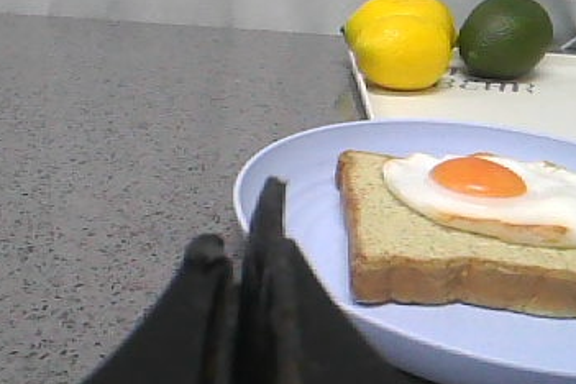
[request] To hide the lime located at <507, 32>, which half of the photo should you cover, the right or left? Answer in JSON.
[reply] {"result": "right"}
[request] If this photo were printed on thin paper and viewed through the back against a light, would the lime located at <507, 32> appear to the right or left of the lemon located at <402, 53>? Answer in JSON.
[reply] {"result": "left"}
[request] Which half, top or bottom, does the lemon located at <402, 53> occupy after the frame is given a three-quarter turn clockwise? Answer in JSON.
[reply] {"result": "top"}
